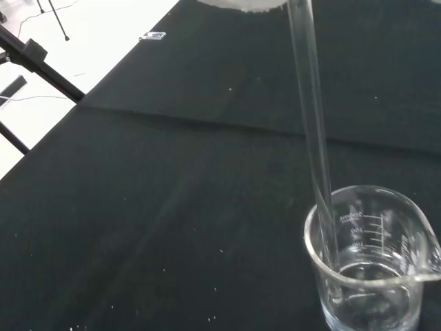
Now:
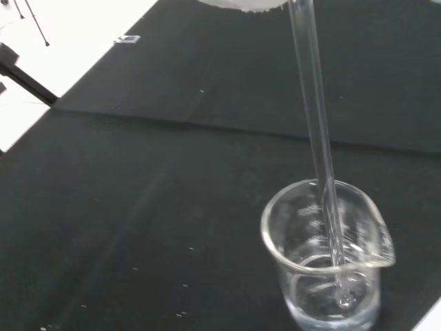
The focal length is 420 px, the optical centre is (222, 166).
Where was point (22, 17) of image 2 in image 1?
[42, 11]
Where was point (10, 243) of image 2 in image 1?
[38, 240]
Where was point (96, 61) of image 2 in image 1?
[121, 58]
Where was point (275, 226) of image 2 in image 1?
[317, 233]
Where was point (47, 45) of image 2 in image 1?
[67, 39]
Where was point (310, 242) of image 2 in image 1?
[349, 249]
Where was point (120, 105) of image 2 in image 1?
[147, 103]
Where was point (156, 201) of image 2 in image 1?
[184, 201]
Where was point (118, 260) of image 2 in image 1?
[146, 260]
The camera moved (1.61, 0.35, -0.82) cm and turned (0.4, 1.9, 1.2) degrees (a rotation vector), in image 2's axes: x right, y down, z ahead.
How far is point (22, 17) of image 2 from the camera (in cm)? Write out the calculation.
Match in image 1: (42, 11)
Lens distortion: small
With the camera's turn undone = (42, 11) rotated by (-0.4, -1.9, -1.2) degrees = (23, 16)
Parallax in x = 23 − 22 = 1 px, too small to triangulate
Depth ≈ 309.3 cm
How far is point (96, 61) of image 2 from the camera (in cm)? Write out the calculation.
Match in image 1: (121, 58)
Lens distortion: small
With the camera's turn undone = (121, 58) rotated by (-0.4, -1.9, -1.2) degrees = (104, 62)
Parallax in x = 104 − 96 = 8 px, too small to triangulate
Depth ≈ 67.5 cm
